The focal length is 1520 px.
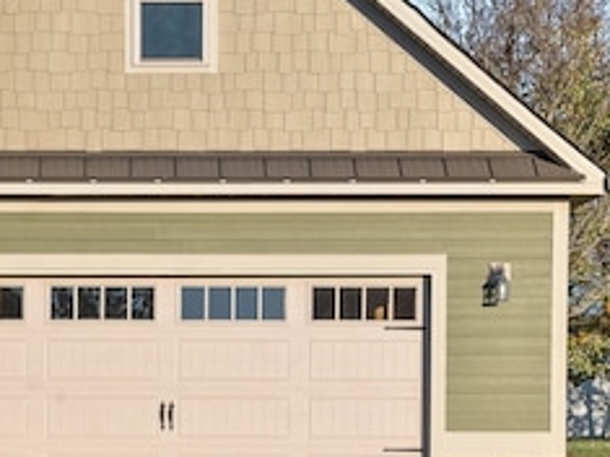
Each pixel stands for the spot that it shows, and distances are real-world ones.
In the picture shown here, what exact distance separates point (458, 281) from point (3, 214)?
459cm

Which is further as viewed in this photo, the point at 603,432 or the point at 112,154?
the point at 603,432

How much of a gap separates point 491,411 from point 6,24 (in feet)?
20.6

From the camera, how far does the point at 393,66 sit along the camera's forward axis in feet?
51.8

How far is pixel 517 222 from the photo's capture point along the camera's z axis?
15.5 metres

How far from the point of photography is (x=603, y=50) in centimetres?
3163

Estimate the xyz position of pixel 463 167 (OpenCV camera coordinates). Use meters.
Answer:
(1.57, -0.61, 15.41)

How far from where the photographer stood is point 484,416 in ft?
50.6

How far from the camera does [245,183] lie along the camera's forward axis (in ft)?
49.3

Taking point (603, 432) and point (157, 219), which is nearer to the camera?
point (157, 219)

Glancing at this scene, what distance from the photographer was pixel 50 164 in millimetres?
15093

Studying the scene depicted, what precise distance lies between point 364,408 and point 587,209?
16808 mm

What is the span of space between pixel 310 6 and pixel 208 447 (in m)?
4.62

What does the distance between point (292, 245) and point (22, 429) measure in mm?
3271

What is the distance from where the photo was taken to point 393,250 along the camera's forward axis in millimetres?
15378

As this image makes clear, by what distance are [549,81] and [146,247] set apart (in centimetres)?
1752

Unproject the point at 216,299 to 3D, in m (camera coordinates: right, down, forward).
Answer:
(-0.89, 0.72, 15.33)

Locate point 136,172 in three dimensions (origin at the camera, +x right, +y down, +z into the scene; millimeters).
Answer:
(-1680, -557, 15082)

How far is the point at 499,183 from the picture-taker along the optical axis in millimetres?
15298

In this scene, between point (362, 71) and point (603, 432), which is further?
point (603, 432)

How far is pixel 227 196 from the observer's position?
15107 millimetres
